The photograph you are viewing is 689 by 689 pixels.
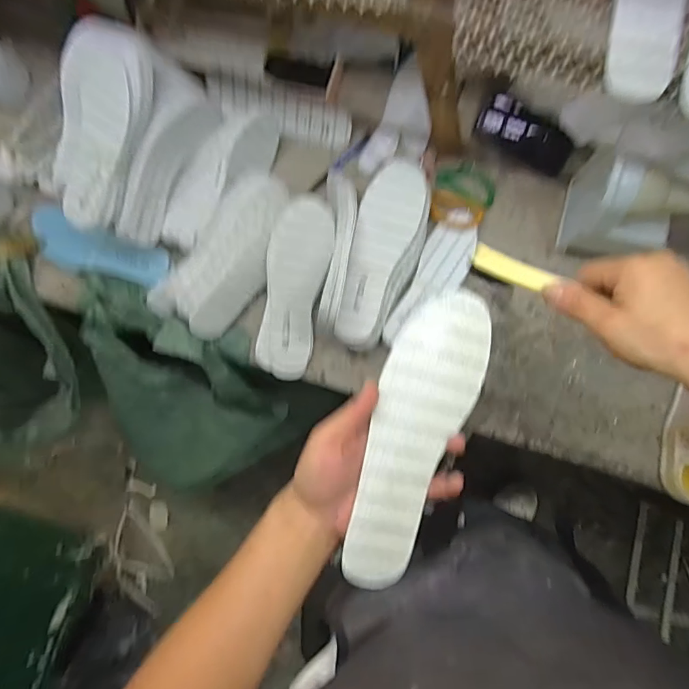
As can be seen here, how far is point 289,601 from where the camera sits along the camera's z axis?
36.2 centimetres

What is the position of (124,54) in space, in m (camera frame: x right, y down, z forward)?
(-0.254, -0.349, 0.622)

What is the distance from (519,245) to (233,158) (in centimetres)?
44.5

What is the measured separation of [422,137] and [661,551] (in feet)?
3.882

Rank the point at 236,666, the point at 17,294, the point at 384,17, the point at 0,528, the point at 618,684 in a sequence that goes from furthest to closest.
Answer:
the point at 0,528, the point at 17,294, the point at 384,17, the point at 236,666, the point at 618,684

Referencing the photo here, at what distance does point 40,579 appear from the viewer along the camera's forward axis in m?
1.311

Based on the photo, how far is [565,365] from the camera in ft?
2.141

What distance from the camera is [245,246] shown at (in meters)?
0.703

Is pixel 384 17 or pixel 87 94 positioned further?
pixel 87 94

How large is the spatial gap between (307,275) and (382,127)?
26.8 cm

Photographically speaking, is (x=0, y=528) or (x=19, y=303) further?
(x=0, y=528)

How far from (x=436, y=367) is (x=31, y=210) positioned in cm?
77.8

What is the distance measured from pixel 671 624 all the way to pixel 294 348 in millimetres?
1206

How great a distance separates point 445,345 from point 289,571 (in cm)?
21.6

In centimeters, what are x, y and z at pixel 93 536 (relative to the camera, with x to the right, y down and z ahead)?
(-71.2, 56.7, 146.8)

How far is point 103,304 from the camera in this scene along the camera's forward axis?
0.804 metres

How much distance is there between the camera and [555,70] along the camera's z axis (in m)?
0.398

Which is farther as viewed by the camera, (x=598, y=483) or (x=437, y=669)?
(x=598, y=483)

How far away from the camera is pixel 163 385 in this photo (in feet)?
3.027

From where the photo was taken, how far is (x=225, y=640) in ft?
1.140

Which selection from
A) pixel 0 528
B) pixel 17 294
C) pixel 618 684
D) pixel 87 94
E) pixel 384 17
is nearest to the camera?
pixel 618 684

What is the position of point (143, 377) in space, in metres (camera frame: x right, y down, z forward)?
(-0.347, 0.061, 0.895)

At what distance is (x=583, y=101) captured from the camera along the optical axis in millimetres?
573
